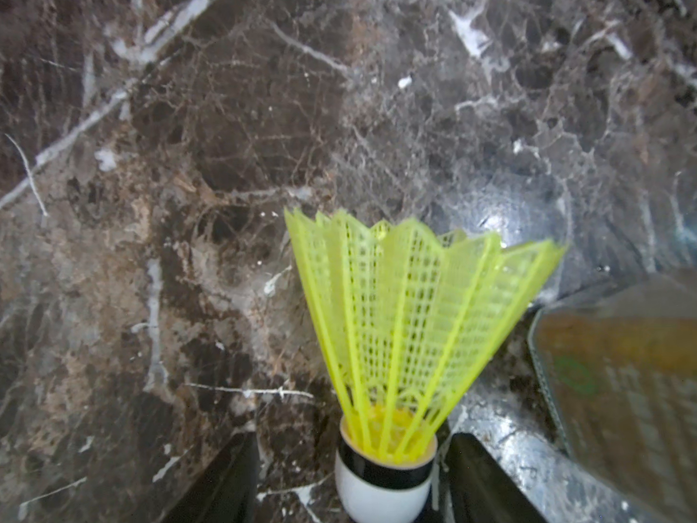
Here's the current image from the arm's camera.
- Where along the depth axis is the spot at <623, 415>, counting from the camera, in centimetres? Digits only.
= 7
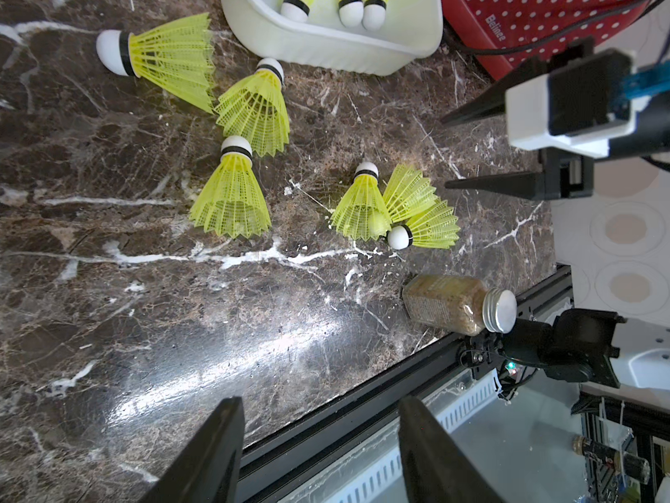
- Where along the depth axis is the spot at <276, 290>, counting from the camera, in centimetres? Digits only.
= 28
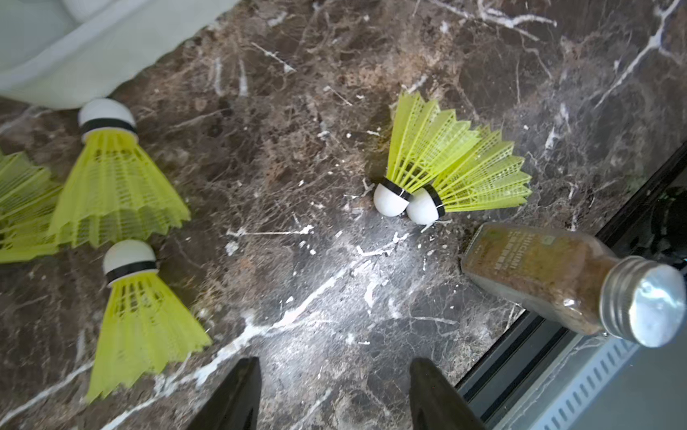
- Where along the depth axis is the spot at <147, 405>, counting from the camera, in centimetres? Digits only.
= 19
